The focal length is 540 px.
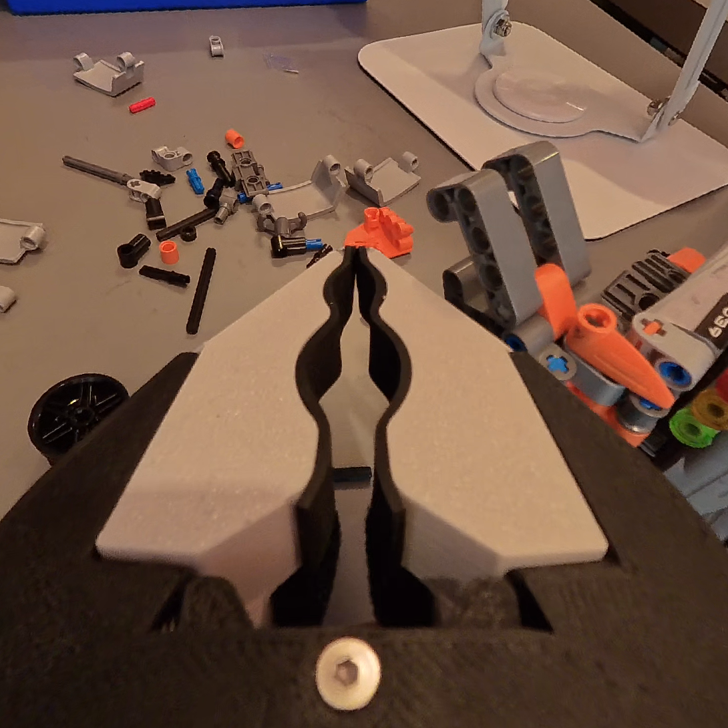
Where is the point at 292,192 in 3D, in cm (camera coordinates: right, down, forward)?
(-3.8, -9.0, 27.1)

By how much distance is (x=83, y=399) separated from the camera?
18.0 cm

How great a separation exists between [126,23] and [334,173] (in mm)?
236

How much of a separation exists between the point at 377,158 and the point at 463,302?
0.20 meters

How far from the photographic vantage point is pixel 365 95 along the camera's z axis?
33.5 cm

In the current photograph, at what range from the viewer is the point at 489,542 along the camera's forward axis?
0.07 meters

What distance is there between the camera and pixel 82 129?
0.28 meters

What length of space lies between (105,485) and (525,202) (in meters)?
0.09

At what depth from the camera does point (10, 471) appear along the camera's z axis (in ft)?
0.60

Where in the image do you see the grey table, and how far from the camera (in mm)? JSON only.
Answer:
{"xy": [5, 356], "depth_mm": 204}

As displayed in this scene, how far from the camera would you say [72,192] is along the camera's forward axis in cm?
25.7

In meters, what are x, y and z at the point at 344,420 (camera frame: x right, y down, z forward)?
(-0.007, 0.020, 0.206)

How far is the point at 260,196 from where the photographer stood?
25.3 cm

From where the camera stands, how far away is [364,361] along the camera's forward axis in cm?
22.1

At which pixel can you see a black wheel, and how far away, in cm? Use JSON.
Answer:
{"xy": [74, 411], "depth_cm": 17.7}
